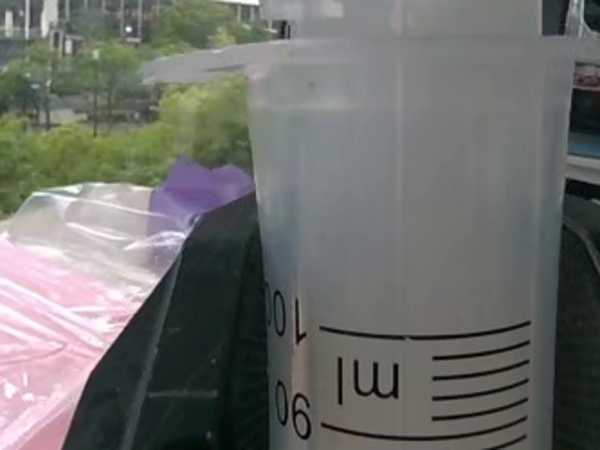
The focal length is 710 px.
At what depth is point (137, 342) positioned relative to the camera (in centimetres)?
7.0

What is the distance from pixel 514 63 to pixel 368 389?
37 millimetres

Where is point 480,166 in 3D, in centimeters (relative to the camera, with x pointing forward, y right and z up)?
(7.1, 1.8, 0.6)

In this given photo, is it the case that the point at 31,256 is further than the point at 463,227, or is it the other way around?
the point at 31,256

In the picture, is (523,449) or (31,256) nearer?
(523,449)

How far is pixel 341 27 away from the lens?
72mm

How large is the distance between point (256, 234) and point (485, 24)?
35mm

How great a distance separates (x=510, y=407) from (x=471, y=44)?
39 mm

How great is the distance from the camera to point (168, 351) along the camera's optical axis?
68 mm

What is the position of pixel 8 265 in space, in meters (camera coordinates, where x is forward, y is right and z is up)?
(0.484, -0.193, -0.026)

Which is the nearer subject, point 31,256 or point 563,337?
point 563,337

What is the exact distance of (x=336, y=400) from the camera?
78mm

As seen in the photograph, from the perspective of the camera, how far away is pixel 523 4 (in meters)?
0.07

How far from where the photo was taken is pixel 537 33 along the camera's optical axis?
2.89 inches

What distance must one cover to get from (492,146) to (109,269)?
437mm

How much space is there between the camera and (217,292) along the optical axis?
74mm

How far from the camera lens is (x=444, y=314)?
7.3 cm

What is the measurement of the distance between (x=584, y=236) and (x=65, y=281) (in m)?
0.43

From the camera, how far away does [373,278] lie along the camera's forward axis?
0.07 metres

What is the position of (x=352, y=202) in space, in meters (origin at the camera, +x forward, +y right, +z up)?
(0.073, 0.005, 0.002)
